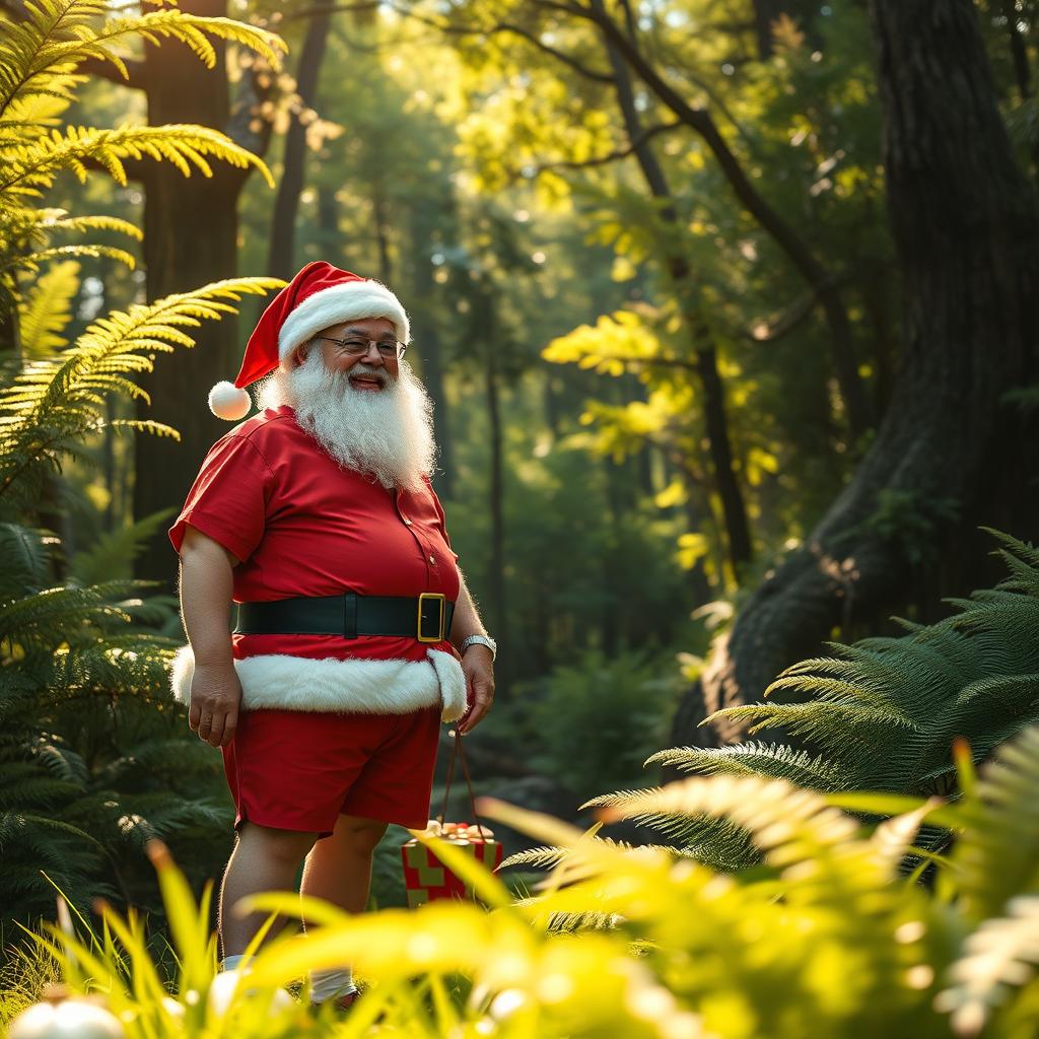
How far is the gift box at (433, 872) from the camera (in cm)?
349.2
